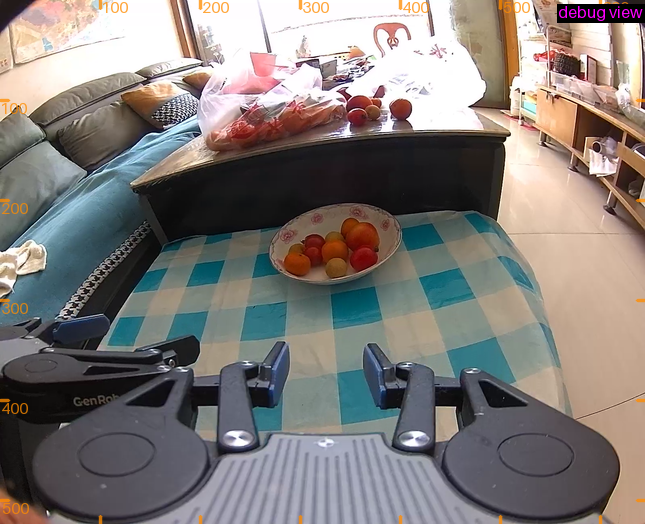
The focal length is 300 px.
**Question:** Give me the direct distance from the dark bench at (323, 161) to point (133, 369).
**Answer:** 383 mm.

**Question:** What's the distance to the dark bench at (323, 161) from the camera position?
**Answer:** 424 mm.

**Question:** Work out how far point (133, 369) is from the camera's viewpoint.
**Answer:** 129 mm.

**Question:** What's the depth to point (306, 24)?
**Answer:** 2362 mm.

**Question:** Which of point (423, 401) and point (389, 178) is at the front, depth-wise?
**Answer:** Point (423, 401).

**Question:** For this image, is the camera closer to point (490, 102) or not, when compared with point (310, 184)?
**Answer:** No.

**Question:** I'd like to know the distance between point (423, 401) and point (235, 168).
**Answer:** 449 mm.

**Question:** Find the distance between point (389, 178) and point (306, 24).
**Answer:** 3258 mm.

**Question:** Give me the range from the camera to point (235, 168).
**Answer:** 434 mm.

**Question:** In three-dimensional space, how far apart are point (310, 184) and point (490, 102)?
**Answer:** 2778 mm.

